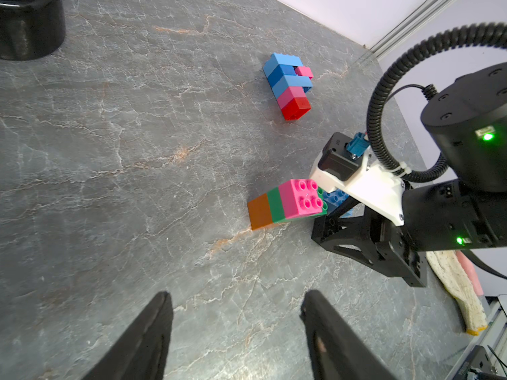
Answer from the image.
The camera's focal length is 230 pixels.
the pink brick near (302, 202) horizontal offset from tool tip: 6 cm right
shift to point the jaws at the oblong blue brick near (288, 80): 9 cm right, then 5 cm up
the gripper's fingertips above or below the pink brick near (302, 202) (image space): below
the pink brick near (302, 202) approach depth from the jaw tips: 11 cm
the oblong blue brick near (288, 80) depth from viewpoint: 35 cm
